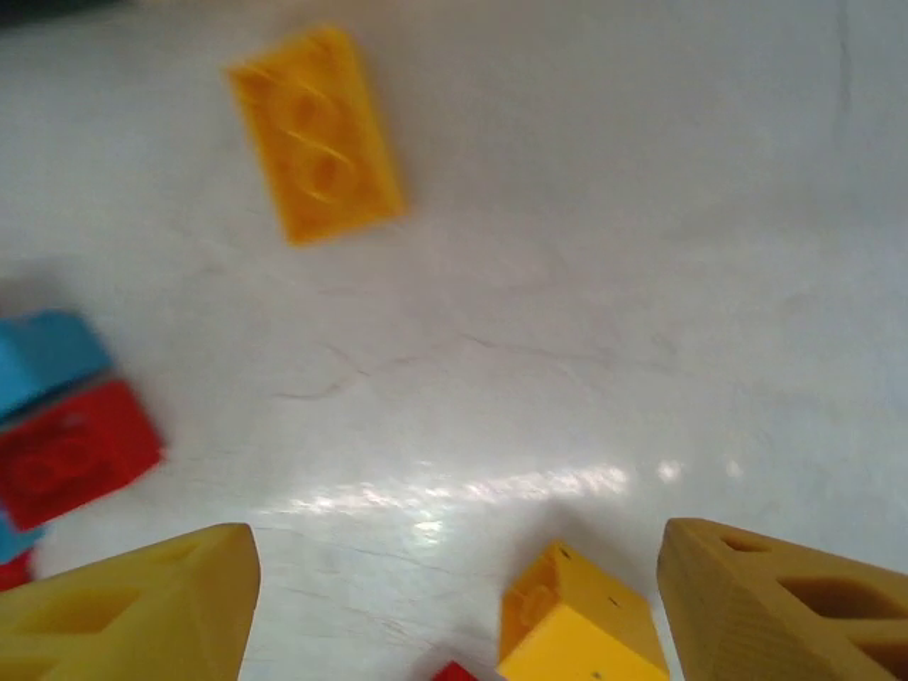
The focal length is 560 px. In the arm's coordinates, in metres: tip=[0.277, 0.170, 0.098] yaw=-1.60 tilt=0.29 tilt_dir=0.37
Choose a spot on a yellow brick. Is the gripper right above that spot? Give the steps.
Yellow brick: at (572, 623)
Where the gripper would land: (486, 403)
Error right in the image ≈ 0.026 m
Error up in the image ≈ -0.054 m
Image right, in the arm's axes = (cos(yaw), sin(yaw)) = (cos(-1.60), sin(-1.60)) = (-0.029, -1.000)
Image up, in the arm's axes = (-sin(yaw), cos(yaw)) = (1.000, -0.029)
Move = error right × image right + error up × image up = 0.026 × (-0.029, -1.000) + (-0.054) × (1.000, -0.029) = (-0.055, -0.024) m
Target = tip + move = (0.277, 0.170) + (-0.055, -0.024) = (0.222, 0.146) m
Length of the move = √((-0.055)² + (-0.024)²) = 0.060 m
Lined up (within 0.02 m)? 0.060 ≥ 0.02, so no
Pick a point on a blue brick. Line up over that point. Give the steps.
Blue brick: at (51, 351)
Where the gripper would land: (486, 403)
Error right in the image ≈ -0.131 m
Error up in the image ≈ 0.020 m
Image right, in the arm's axes = (cos(yaw), sin(yaw)) = (cos(-1.60), sin(-1.60)) = (-0.029, -1.000)
Image up, in the arm's axes = (-sin(yaw), cos(yaw)) = (1.000, -0.029)
Move = error right × image right + error up × image up = -0.131 × (-0.029, -1.000) + 0.020 × (1.000, -0.029) = (0.024, 0.130) m
Target = tip + move = (0.277, 0.170) + (0.024, 0.130) = (0.301, 0.300) m
Length of the move = √(0.024² + 0.130²) = 0.132 m
Already lined up (within 0.02 m)? 0.132 ≥ 0.02, so no
